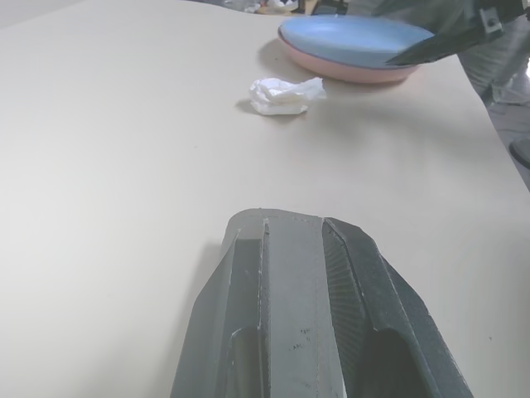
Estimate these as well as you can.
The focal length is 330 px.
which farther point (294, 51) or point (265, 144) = Point (294, 51)
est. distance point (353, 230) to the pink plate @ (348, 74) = 31.7 centimeters
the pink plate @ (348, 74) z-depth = 35.6 centimeters
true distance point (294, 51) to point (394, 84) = 12.3 centimeters
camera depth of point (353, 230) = 8.3 centimeters
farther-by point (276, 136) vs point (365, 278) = 21.6 centimeters
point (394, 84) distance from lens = 38.1 centimeters
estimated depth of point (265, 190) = 22.9 centimeters
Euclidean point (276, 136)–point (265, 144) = 1.8 centimeters
